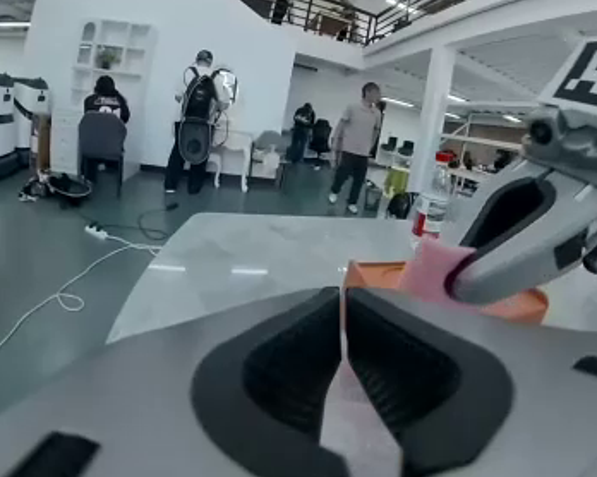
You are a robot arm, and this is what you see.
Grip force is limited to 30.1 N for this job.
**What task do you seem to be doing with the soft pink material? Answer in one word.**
Folding

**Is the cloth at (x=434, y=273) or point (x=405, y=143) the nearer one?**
the cloth at (x=434, y=273)

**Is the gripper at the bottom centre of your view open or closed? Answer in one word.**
Closed

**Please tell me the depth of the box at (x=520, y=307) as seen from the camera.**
0.26 metres

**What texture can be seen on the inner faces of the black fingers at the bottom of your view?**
The inner faces of the black fingers have a ribbed texture.

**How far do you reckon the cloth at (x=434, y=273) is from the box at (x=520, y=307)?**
0.24 metres

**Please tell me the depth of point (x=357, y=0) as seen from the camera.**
4.92 metres

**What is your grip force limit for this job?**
Your grip force limit is 30.1 N.

